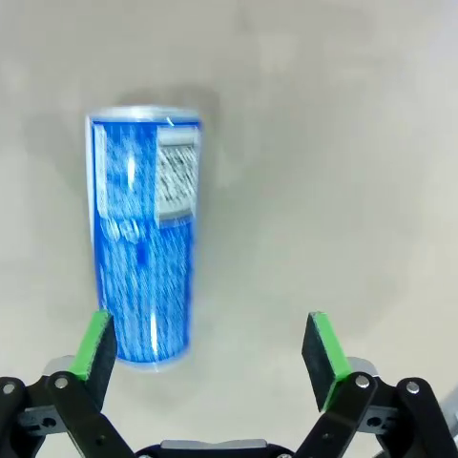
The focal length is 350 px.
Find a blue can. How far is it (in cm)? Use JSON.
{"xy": [143, 233], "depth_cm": 15.5}
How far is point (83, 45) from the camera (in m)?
0.15
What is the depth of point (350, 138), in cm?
20.7
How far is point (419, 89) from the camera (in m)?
0.20
